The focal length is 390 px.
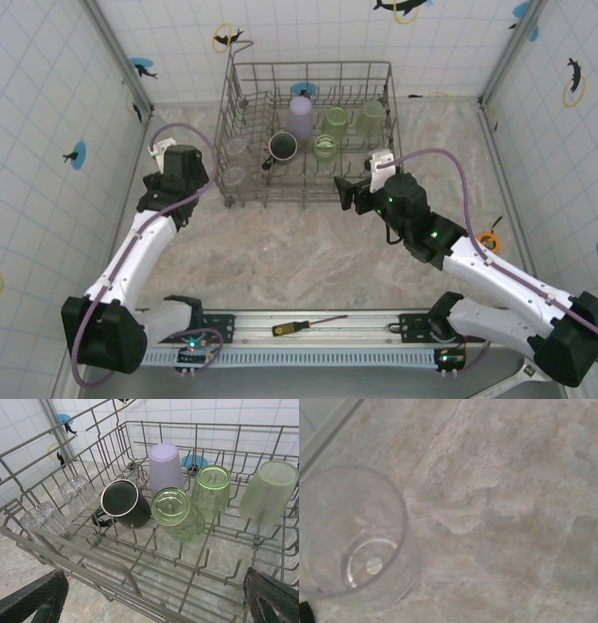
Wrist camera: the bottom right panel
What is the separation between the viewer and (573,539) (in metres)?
0.309

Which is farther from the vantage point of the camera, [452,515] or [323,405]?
[323,405]

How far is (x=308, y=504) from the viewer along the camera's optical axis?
268 mm

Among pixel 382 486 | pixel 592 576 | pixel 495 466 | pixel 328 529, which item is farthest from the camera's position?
pixel 495 466

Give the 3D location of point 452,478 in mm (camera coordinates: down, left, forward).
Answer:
(-29, -4, 343)

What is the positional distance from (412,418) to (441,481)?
0.077m

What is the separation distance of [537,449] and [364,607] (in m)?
0.196

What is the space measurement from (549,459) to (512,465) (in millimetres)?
33

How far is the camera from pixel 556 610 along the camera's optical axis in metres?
0.290

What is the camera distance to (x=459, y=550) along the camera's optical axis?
1.036 feet

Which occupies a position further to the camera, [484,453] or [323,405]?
[323,405]

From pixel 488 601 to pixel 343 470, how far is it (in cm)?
14.2

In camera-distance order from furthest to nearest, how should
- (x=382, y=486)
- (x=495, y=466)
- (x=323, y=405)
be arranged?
(x=323, y=405) → (x=495, y=466) → (x=382, y=486)

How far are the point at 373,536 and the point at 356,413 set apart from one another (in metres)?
0.134

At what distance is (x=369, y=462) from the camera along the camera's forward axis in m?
0.359

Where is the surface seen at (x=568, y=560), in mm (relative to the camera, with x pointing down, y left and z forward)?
(38, -92, 303)

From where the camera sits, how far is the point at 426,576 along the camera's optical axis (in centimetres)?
31.0

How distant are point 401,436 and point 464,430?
0.061 m

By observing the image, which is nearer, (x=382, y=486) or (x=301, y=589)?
(x=301, y=589)

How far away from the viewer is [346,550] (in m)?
0.326

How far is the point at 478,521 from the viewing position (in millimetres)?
324

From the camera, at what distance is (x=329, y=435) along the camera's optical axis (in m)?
0.396

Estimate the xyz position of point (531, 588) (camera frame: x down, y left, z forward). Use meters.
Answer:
(0.057, -0.062, 0.298)
